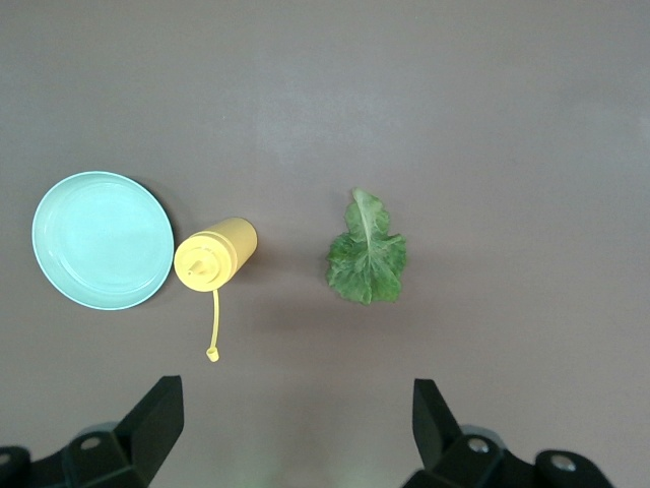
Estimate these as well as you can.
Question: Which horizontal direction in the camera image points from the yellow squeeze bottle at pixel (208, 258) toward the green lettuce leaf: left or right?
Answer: right

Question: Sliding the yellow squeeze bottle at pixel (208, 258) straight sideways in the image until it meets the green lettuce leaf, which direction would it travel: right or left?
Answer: right

